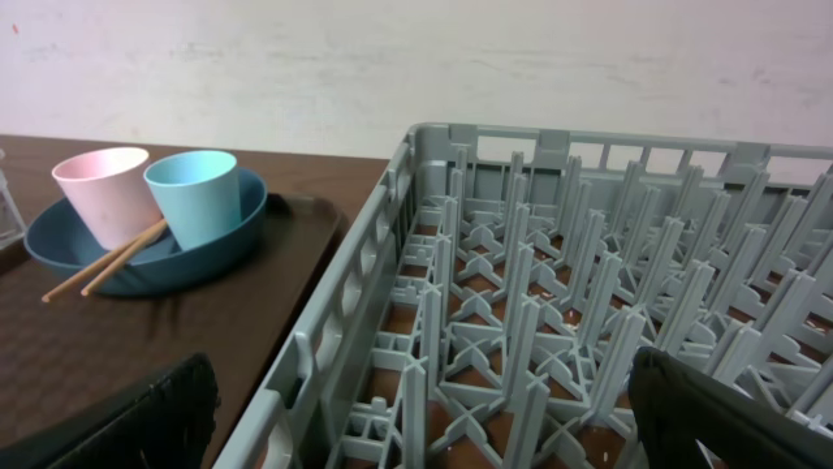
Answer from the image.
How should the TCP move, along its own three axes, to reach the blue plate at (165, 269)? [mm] 198 mm to the left, then 94 mm down, then 219 mm forward
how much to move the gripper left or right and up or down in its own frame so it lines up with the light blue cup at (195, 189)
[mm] 183 mm to the left, then 42 mm down
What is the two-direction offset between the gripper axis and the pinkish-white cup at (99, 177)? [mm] 268 mm to the left, then 34 mm down
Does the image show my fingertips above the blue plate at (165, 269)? no
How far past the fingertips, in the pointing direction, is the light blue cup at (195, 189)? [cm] about 26.1 cm
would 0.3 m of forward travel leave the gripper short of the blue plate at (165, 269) no
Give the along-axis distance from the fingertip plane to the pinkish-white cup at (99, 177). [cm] about 26.9 cm
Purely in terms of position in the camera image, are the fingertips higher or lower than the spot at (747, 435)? higher
